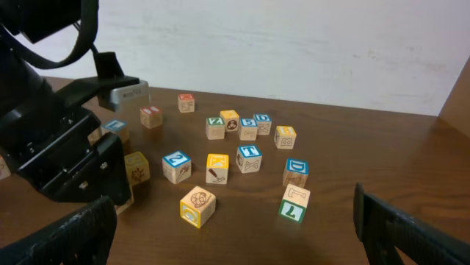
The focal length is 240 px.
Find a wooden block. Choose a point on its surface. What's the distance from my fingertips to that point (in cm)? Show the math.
Where the fingertips would meet: at (232, 219), depth ≈ 9.5 cm
Wooden block: at (198, 202), depth ≈ 27.0 cm
Ahead = object depth − fingertip depth = 27.0 − 9.5 = 17.5 cm
Right of the fingertips ≈ -3.9 cm
Down from the fingertips ≈ 4.5 cm
Total distance = √(ahead² + right² + down²) = √(17.5² + (-3.9)² + 4.5²) = 18.5 cm
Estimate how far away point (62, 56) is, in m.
0.577
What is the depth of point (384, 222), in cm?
7.9
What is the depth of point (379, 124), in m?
0.562
